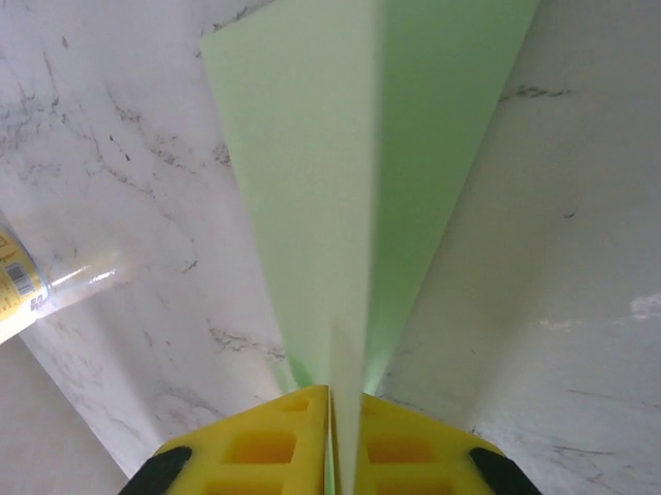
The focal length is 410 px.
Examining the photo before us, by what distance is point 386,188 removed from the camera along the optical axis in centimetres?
9.4

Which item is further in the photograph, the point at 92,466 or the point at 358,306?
the point at 92,466

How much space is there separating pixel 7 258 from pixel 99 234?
0.161 meters

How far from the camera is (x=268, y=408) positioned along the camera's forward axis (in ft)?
0.255

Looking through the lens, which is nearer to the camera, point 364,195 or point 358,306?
point 364,195

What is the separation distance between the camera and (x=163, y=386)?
27.7cm

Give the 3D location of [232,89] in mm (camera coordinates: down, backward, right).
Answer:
(-43, -108, -26)

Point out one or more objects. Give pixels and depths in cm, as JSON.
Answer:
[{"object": "paper plane", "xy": [351, 155], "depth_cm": 9.5}, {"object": "tin", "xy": [16, 284], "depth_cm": 31.6}, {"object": "marble table", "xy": [114, 186], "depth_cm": 17.9}]

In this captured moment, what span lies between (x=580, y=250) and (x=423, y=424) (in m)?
0.044

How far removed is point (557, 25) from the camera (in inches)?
2.49

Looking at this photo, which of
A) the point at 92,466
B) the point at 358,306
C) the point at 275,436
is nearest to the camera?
the point at 275,436

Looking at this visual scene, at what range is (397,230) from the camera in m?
0.098

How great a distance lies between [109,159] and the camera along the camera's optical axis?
6.66 inches

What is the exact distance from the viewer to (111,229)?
0.666ft

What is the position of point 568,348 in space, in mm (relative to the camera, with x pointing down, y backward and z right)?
(21, -88, 52)

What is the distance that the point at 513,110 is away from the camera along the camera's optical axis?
0.073m

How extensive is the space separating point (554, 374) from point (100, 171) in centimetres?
18.8

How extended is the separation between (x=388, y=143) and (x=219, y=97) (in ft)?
0.180
